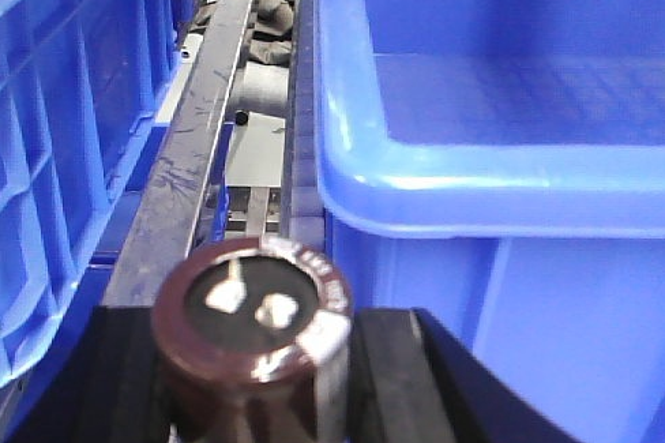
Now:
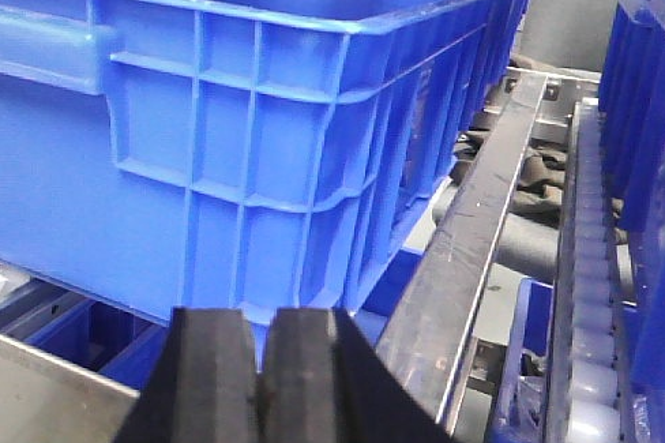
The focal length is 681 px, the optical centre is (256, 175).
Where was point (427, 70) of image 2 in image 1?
[87, 11]
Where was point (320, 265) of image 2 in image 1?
[13, 263]
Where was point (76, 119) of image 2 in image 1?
out of view
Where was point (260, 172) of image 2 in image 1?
out of view
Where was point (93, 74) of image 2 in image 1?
out of view
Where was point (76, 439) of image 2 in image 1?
out of view
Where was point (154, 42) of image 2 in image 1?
out of view
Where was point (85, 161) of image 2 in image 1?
out of view
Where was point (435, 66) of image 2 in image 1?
out of view
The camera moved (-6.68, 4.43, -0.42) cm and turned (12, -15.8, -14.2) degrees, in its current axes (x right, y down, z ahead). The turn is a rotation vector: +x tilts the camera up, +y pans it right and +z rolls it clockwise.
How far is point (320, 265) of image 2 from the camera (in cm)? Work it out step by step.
Match in image 1: (13, 263)
Lens distortion: small
Without the rotation = (13, 263) rotated by (-12, 15.8, 14.2) degrees = (173, 364)
Parallax in x = 173 - 320 = -147 px
Pixels from centre = 173 - 256 = -83 px
Depth = (focal length · move right - pixels from centre · move ahead) / parallax = (681 · (-6.68) - (-83) · (-0.42)) / (-147) = (-4549.08 - 34.86) / (-147) = -4583.94 / (-147) = 31.2 cm
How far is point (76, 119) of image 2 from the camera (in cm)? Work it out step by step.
Match in image 1: out of view, so can't triangulate
Estimated depth ≈ 30.7 cm
